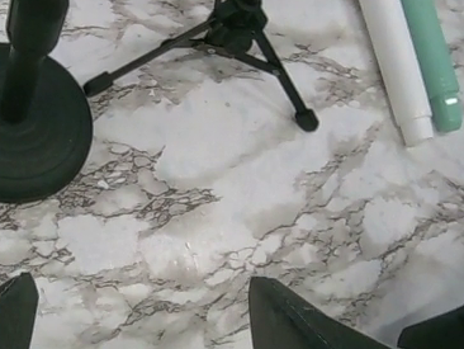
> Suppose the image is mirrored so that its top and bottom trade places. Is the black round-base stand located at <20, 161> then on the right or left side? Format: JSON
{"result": "left"}
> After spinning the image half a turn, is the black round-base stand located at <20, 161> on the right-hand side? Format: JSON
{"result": "yes"}
